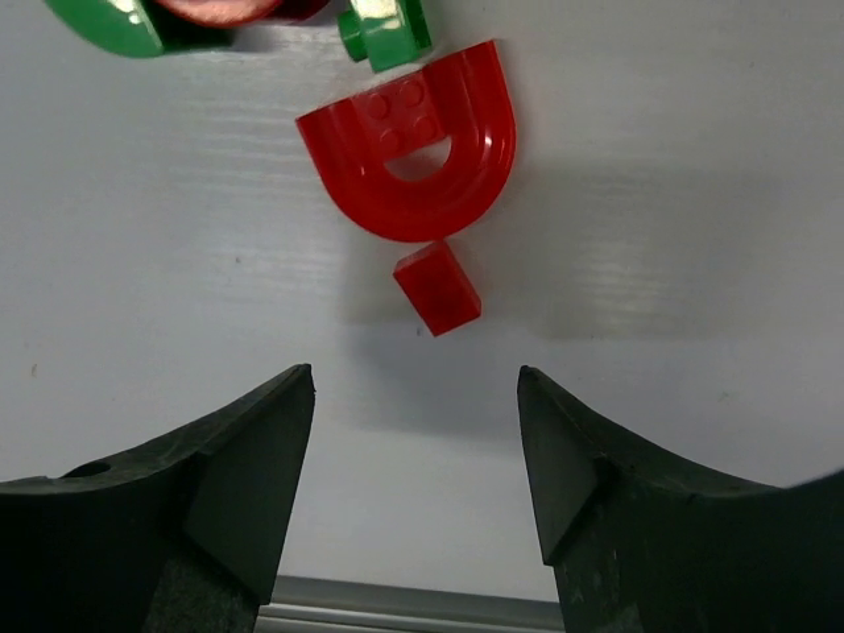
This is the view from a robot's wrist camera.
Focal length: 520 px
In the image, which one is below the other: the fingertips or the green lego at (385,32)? The fingertips appear below the green lego at (385,32) in the image.
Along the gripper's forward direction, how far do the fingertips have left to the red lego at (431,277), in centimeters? Roughly 2.0 centimeters.
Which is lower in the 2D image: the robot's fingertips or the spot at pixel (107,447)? In the 2D image, the spot at pixel (107,447) appears lower than the robot's fingertips.
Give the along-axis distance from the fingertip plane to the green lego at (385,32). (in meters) Estimated 0.021 meters.
